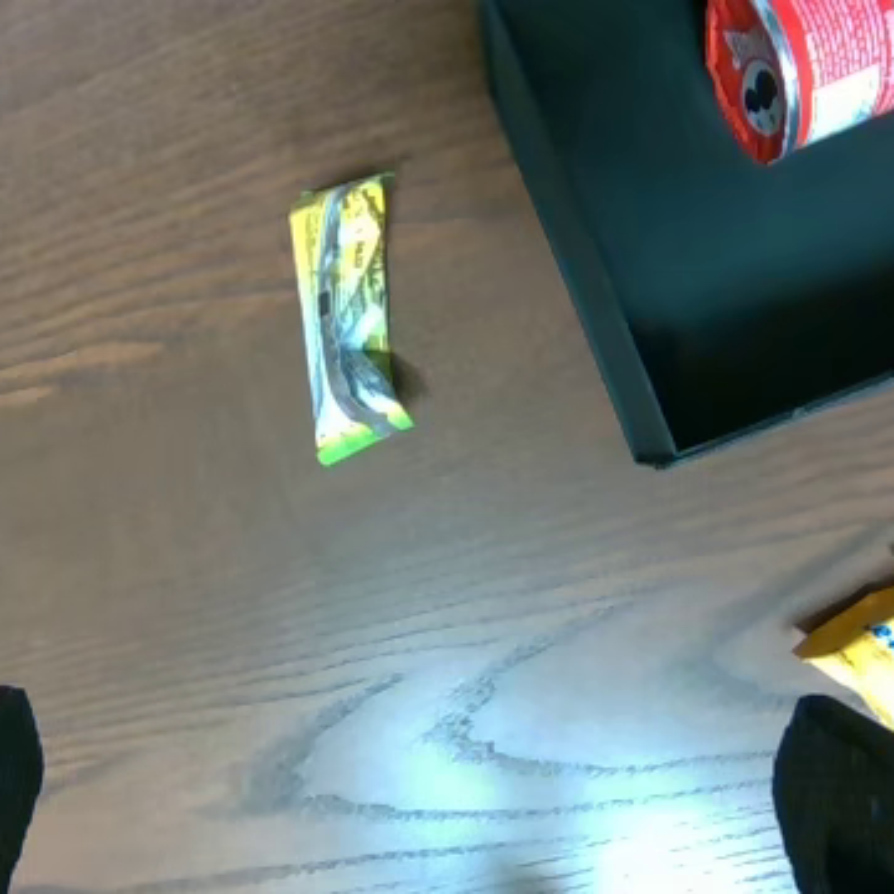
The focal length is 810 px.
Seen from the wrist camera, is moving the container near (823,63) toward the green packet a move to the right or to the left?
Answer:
left
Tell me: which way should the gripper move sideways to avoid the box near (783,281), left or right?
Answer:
left
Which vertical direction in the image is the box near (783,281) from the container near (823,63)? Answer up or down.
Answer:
down
